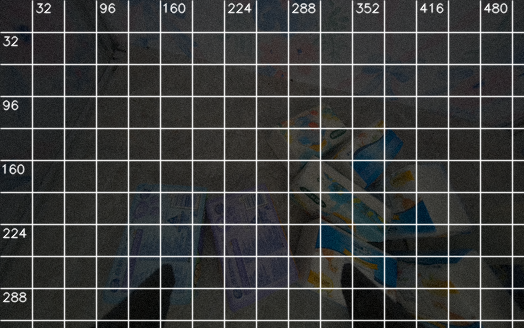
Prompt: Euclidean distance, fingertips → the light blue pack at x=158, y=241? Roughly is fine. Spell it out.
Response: nineteen centimetres

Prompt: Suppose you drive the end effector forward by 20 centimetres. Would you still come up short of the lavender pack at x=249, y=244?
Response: no

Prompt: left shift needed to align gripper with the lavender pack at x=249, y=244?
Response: yes

